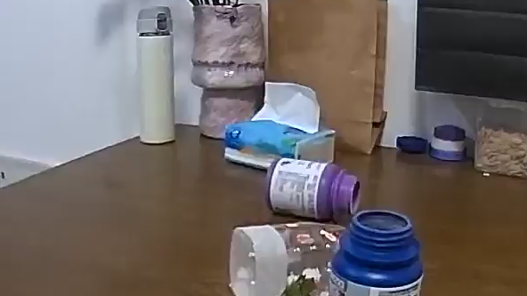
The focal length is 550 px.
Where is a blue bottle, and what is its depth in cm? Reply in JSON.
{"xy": [374, 276], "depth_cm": 34.0}
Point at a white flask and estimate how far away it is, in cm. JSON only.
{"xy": [157, 28], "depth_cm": 88.1}
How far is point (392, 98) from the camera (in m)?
0.937
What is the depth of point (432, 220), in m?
0.620
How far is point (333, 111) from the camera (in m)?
0.912
